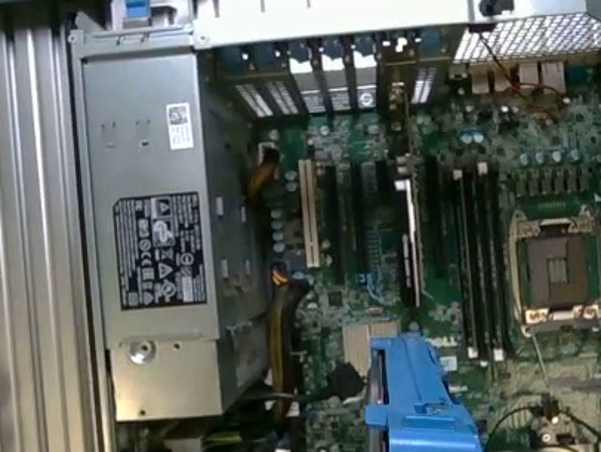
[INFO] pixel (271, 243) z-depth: 483 millimeters.
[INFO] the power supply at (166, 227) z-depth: 344 millimeters.
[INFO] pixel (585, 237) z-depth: 453 millimeters.
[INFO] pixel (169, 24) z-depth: 368 millimeters.
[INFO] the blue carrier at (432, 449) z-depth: 115 millimeters.
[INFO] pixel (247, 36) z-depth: 338 millimeters.
